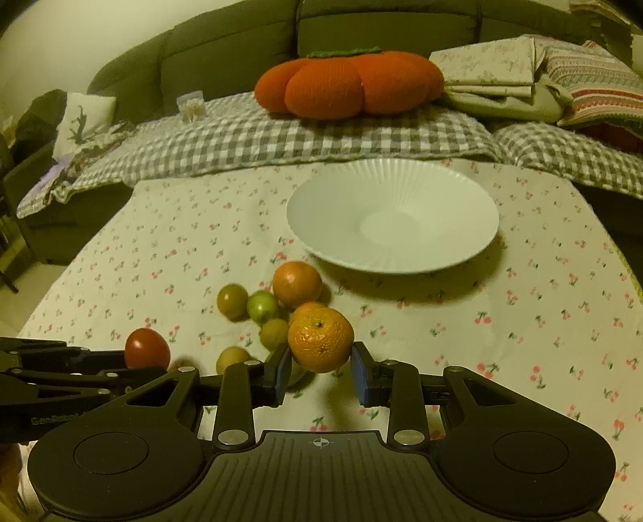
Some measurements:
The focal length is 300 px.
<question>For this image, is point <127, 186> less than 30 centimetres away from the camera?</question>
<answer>No.</answer>
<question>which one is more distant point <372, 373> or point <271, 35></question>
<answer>Point <271, 35>.</answer>
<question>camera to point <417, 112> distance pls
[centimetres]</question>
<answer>46.0 centimetres.</answer>
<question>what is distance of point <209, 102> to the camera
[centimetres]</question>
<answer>81.8 centimetres.</answer>
